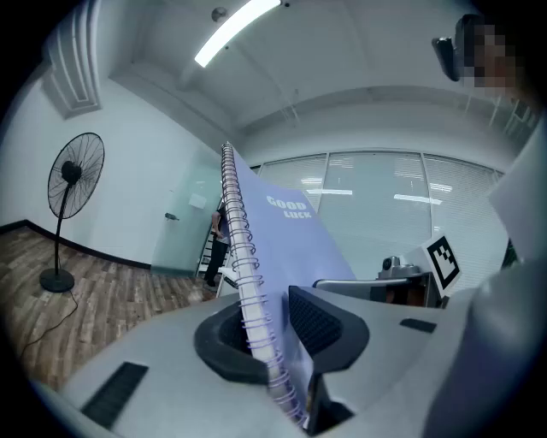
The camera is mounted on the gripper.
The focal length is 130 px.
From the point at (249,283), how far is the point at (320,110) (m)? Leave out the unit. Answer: 2.8
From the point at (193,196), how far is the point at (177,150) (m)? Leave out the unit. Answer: 0.9
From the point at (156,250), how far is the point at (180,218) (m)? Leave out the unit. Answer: 0.7
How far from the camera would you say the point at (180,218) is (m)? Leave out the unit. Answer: 1.9
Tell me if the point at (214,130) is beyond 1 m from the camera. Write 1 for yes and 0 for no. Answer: 1
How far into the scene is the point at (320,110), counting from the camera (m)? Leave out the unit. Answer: 1.8
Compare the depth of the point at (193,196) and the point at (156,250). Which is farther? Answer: point at (193,196)
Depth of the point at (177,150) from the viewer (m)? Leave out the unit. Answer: 1.7
